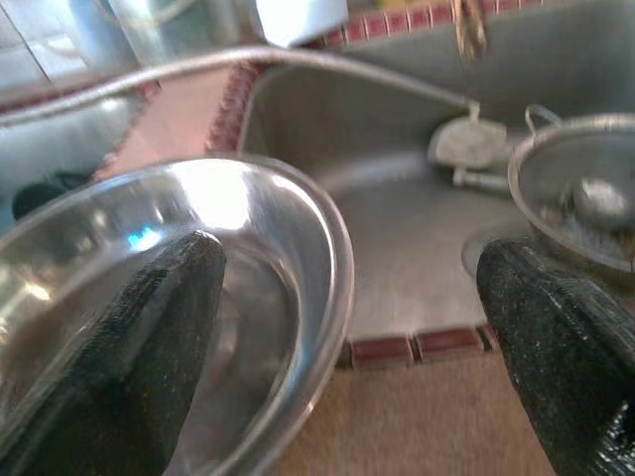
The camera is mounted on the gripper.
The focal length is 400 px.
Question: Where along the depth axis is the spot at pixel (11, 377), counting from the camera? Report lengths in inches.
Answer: 5.6 inches

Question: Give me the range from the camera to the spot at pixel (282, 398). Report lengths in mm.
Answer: 89 millimetres

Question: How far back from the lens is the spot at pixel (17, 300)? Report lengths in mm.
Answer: 157 millimetres

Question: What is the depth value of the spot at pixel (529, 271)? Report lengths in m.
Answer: 0.082 metres

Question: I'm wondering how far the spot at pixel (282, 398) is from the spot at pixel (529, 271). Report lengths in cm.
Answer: 5.9 centimetres

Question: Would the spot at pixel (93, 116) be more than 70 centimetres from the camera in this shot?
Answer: no

